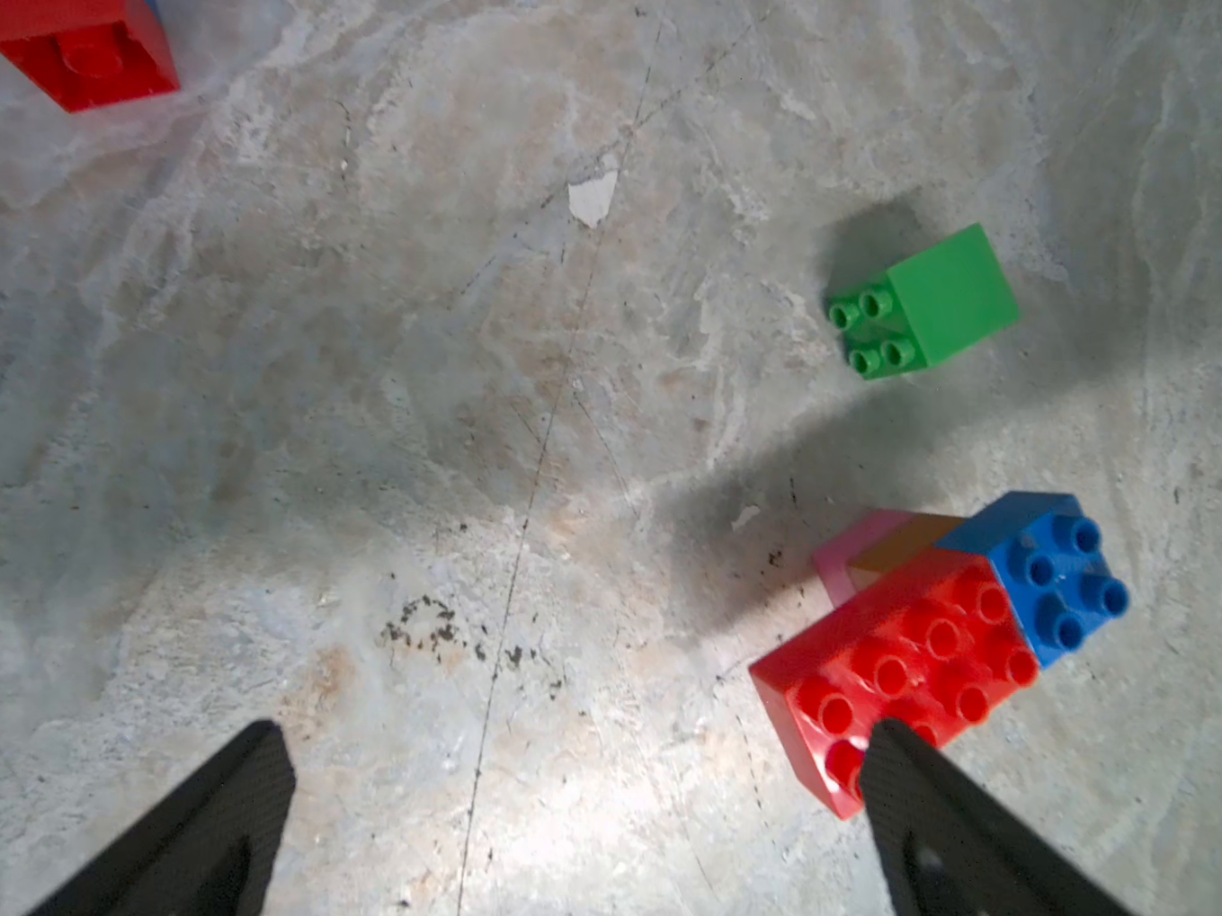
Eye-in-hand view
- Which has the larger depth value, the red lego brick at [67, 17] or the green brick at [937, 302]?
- the green brick
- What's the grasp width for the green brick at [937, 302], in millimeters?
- ~32 mm
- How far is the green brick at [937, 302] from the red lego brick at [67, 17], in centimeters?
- ~25.2 cm
